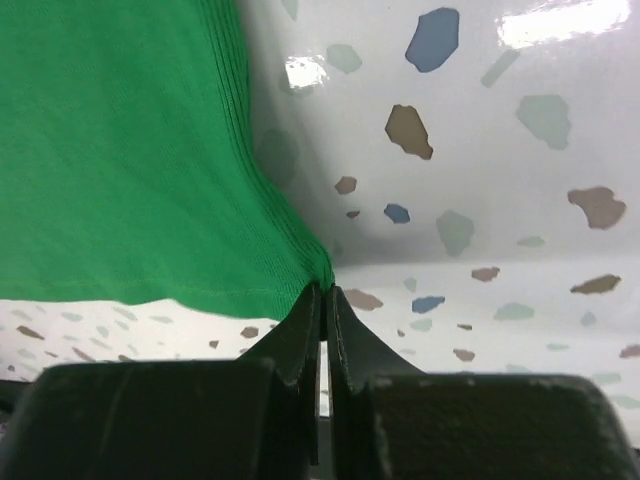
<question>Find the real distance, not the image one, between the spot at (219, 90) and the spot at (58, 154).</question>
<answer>77 mm</answer>
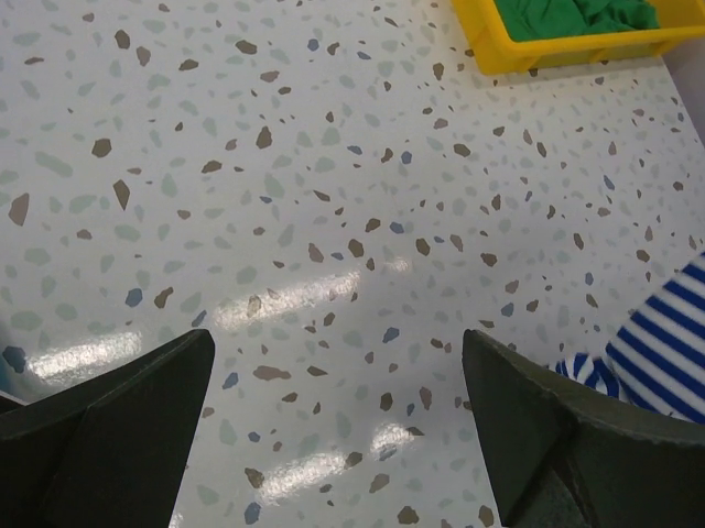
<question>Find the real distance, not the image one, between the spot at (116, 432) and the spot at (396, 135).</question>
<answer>421 mm</answer>
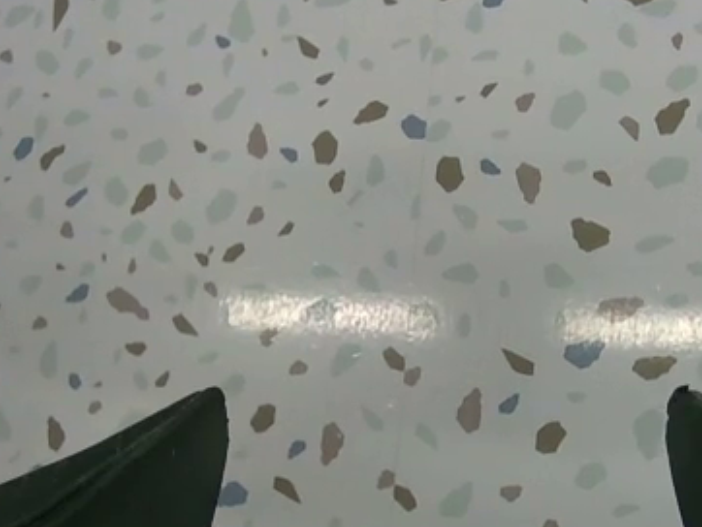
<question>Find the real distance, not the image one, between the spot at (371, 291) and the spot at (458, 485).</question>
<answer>105 mm</answer>
